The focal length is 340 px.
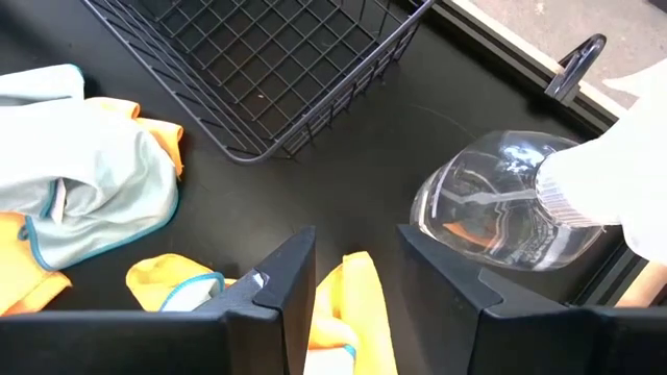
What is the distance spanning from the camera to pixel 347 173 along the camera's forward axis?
0.350 metres

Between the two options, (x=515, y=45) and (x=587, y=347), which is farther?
(x=515, y=45)

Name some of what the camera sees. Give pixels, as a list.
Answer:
- clear plastic spray bottle [511,208]

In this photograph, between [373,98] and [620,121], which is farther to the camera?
[373,98]

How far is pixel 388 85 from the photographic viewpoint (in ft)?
1.178

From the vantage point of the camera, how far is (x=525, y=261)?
7.10 inches

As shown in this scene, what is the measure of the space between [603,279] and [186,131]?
0.433 metres

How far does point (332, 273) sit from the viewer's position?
0.323 m

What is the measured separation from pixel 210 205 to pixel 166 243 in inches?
2.37

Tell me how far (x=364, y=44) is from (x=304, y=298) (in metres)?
0.340

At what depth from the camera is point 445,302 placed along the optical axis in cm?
7.4

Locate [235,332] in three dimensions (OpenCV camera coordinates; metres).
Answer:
(-0.010, 0.016, 0.036)

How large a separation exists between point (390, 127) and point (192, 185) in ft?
0.714

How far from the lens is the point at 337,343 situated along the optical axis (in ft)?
0.986

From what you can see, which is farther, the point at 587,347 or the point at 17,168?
the point at 17,168

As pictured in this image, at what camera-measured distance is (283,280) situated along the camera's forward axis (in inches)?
2.70

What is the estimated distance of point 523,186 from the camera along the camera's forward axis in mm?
164

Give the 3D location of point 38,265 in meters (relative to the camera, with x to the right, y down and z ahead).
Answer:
(-0.300, 0.082, 0.343)
